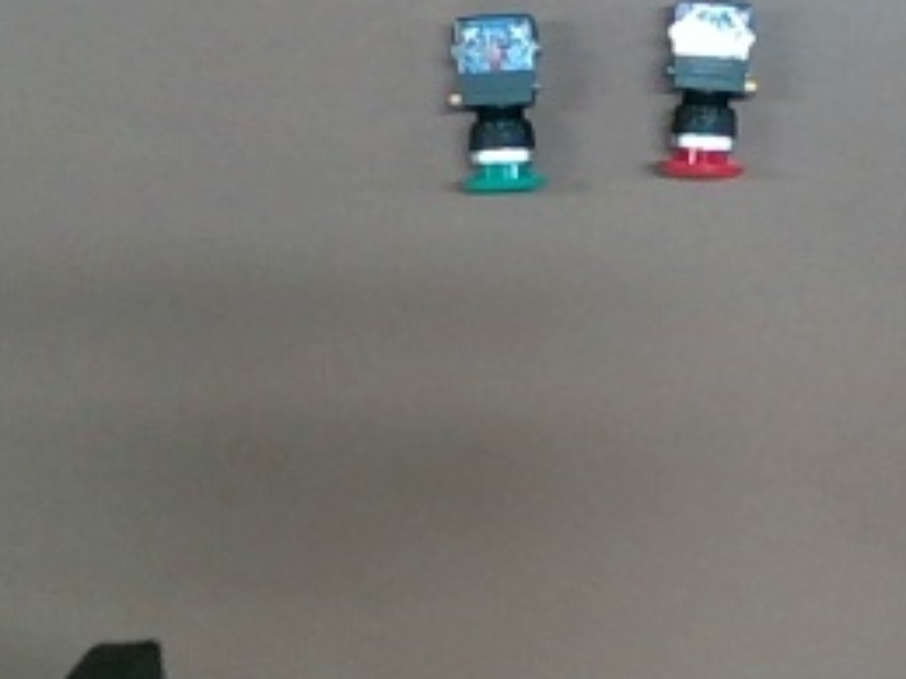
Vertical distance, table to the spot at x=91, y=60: 0 millimeters
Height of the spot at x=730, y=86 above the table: 24 millimeters
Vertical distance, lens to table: 624 millimeters
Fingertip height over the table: 467 millimeters
